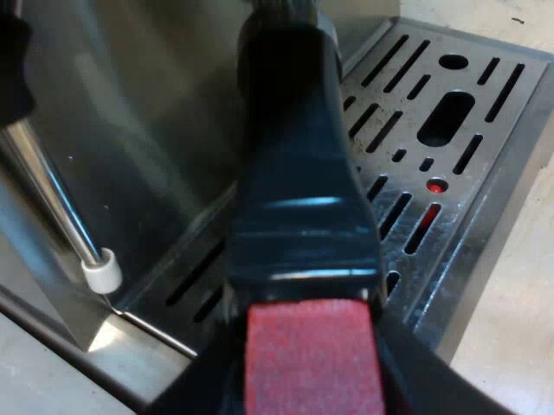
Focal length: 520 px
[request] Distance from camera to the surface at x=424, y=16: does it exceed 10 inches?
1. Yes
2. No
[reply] 1.
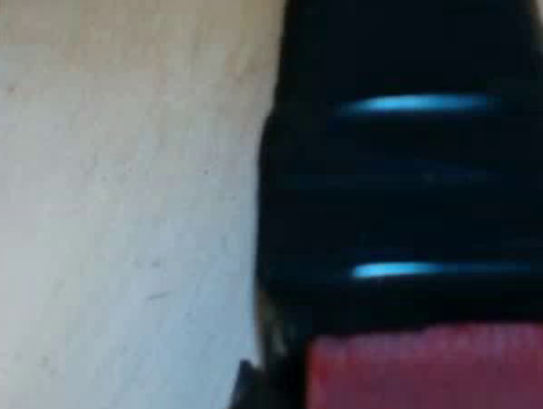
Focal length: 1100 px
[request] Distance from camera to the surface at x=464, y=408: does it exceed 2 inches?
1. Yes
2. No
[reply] 1.
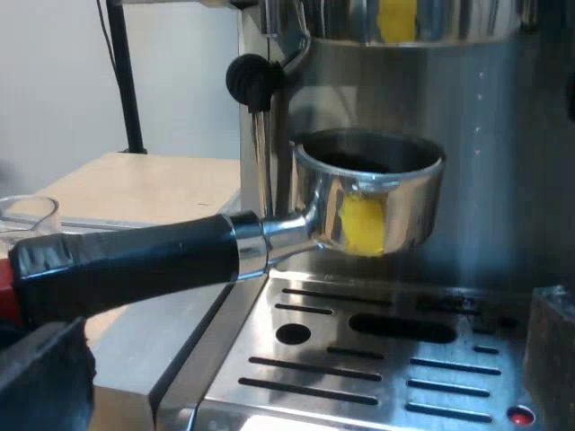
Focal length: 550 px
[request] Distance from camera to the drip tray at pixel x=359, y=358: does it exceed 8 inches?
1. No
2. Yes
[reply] 2.
